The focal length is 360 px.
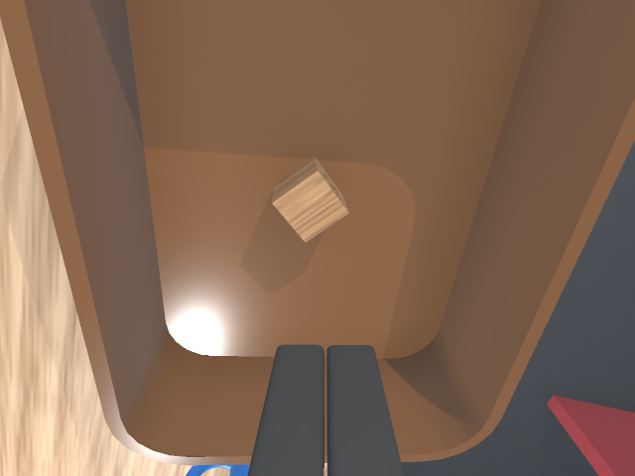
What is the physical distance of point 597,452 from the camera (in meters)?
1.267

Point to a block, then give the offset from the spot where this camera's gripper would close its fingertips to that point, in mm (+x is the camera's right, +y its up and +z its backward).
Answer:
[309,199], offset (-7, 58, -89)

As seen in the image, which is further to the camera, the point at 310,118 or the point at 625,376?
the point at 625,376

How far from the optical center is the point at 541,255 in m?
0.175

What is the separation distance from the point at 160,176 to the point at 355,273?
0.454ft

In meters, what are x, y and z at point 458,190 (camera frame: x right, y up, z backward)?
(0.089, 0.030, -0.229)

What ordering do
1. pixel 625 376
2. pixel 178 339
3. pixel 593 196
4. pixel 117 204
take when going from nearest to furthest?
pixel 593 196 < pixel 117 204 < pixel 178 339 < pixel 625 376

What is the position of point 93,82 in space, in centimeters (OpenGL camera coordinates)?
(-9.1, 6.3, -14.7)

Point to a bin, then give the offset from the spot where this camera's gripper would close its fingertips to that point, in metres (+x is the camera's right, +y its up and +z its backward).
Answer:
(415,153), offset (0.056, 0.088, -0.112)

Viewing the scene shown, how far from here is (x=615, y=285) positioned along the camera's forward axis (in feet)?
4.067

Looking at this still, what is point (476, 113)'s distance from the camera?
0.208m

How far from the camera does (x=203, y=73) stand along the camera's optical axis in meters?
0.189

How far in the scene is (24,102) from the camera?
11.9 cm

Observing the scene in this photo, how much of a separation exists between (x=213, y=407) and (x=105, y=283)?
11.9 cm

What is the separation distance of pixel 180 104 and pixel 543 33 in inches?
7.44

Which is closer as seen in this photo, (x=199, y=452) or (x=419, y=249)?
(x=199, y=452)

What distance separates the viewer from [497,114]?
0.209 meters

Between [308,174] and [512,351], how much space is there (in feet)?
0.471

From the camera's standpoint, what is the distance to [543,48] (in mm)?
181
